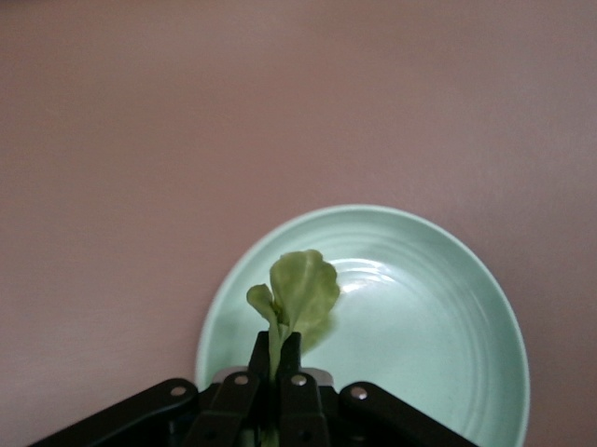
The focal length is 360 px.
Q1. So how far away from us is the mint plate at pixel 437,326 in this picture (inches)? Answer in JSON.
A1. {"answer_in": 9.1}

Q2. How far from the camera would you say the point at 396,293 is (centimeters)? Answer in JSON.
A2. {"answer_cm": 23.5}

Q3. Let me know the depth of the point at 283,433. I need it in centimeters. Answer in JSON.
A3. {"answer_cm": 8.6}

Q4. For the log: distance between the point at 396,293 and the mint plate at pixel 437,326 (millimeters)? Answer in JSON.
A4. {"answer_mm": 33}

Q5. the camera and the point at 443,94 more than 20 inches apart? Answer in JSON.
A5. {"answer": false}

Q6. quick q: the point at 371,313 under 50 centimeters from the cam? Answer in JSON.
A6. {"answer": true}

